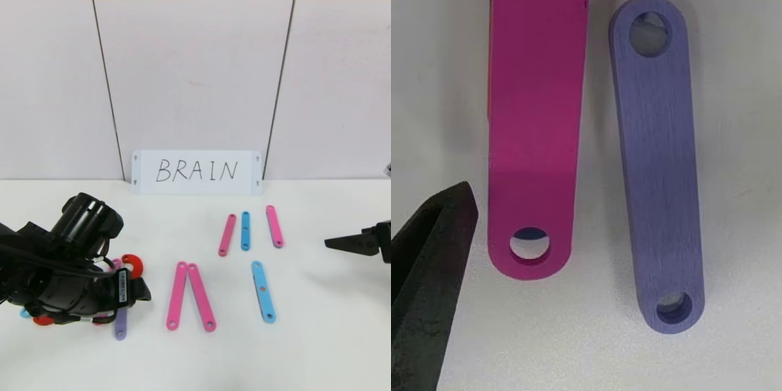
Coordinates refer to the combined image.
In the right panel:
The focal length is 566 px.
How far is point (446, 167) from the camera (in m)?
0.133
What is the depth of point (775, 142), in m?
0.154
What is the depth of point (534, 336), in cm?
15.4
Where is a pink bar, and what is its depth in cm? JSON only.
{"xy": [537, 94], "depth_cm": 12.2}
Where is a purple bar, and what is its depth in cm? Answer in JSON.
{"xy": [657, 163], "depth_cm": 14.0}
